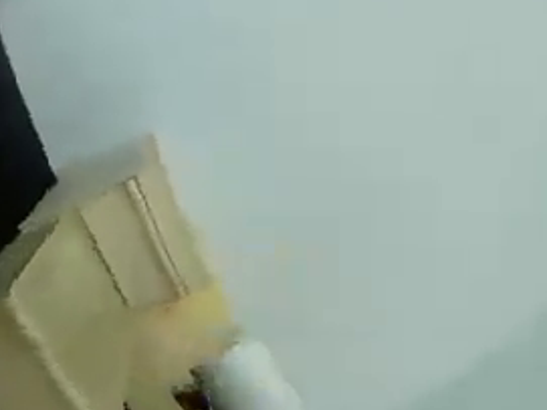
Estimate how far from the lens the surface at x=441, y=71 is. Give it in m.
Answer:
0.654 meters
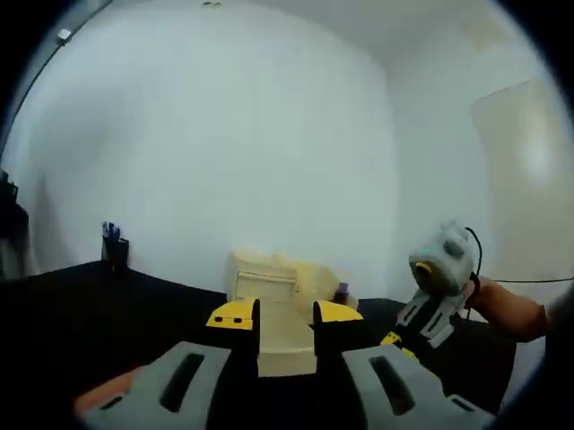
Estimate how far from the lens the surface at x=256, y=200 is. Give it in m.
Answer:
0.607 meters
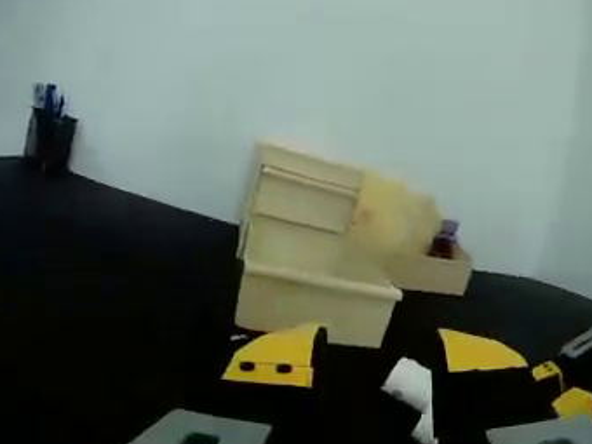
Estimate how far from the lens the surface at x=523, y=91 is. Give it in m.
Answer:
0.701 meters
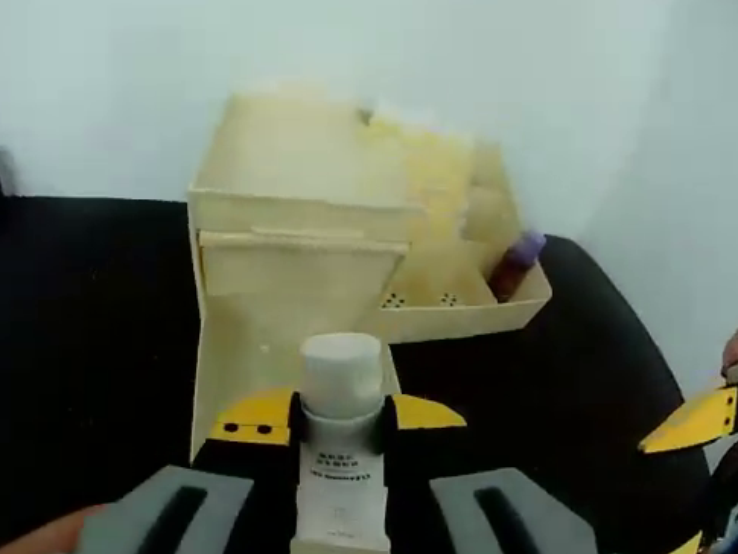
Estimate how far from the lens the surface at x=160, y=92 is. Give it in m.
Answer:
0.244 meters
